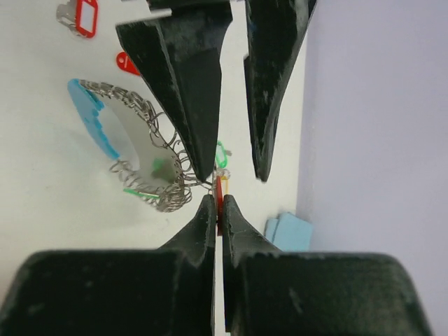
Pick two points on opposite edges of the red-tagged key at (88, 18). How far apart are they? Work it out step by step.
Real span ≈ 2.2 cm
Edges: (76, 18), (97, 19)
Span in the image = √((97 - 76)² + (19 - 18)²) = 21 px
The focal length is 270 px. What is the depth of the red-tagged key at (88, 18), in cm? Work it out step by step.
Depth = focal length · real span / span in the image = 270 · 2.2 / 21 = 28.3 cm
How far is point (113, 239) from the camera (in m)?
0.325
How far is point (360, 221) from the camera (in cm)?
60.5
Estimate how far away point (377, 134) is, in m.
0.599
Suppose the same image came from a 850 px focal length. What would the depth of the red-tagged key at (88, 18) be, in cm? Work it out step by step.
Depth = focal length · real span / span in the image = 850 · 2.2 / 21 = 89.0 cm
